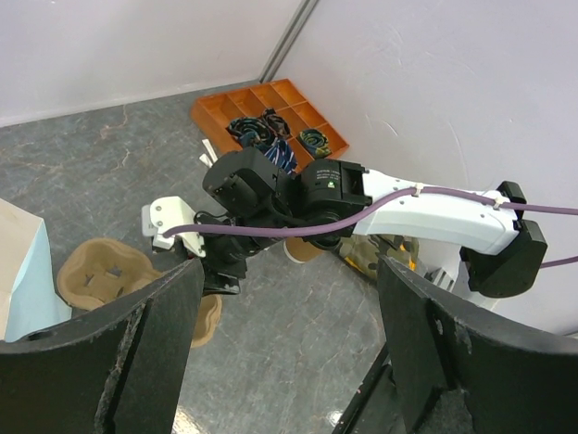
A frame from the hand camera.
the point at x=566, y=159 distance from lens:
29 in
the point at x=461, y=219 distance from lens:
15 in
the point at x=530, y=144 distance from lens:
30 in
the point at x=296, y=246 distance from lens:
28 in
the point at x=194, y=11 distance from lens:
27 in
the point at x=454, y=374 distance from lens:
3 in
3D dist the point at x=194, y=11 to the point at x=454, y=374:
30 in
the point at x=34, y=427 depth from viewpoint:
2 in
